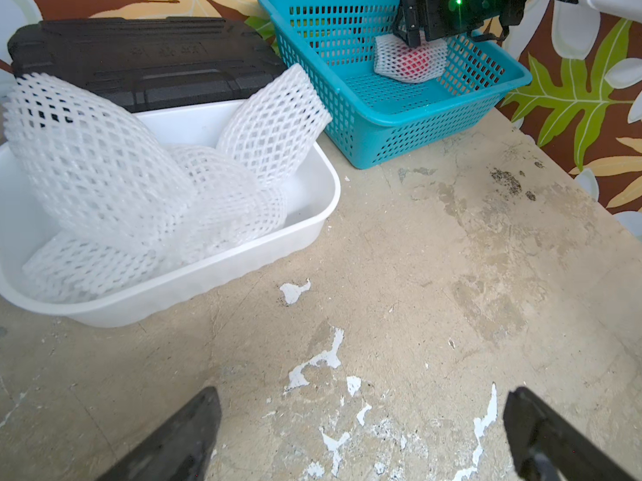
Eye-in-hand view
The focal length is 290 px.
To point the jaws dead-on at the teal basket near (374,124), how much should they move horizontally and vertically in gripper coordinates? 0.010 metres to the right; 0.050 metres up.
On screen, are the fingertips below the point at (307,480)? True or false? False.
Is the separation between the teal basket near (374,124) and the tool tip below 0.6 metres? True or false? True.
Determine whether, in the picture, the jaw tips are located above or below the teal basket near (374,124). Below.
